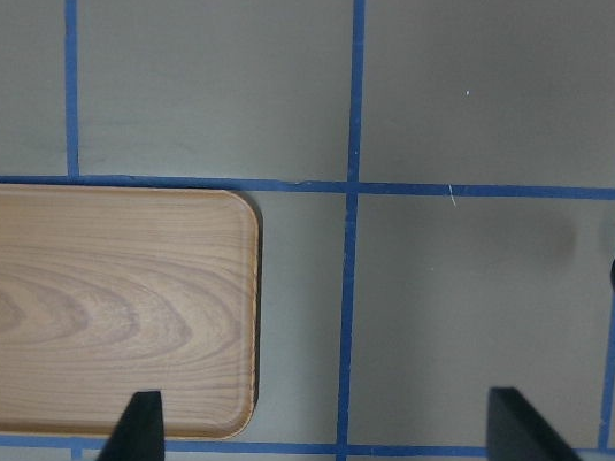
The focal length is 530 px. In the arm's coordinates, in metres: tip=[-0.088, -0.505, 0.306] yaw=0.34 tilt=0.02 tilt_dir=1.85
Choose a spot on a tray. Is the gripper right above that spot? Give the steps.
Tray: at (63, 300)
Going straight down, the gripper lands at: (294, 246)
Gap right in the image ~ -0.203 m
Gap up in the image ~ -0.047 m
Image right, in the arm's axes = (cos(yaw), sin(yaw)) = (cos(0.34), sin(0.34)) = (0.943, 0.333)
Image up, in the arm's axes = (-sin(yaw), cos(yaw)) = (-0.333, 0.943)
Move = gap right * image right + gap up * image up = -0.203 * (0.943, 0.333) + (-0.047) * (-0.333, 0.943) = (-0.176, -0.112) m
New position = tip + move = (-0.088, -0.505) + (-0.176, -0.112) = (-0.264, -0.617) m
Length of the move = sqrt((-0.176)**2 + (-0.112)**2) = 0.209 m
Lined up (within 0.02 m)? 0.209 >= 0.02, so no
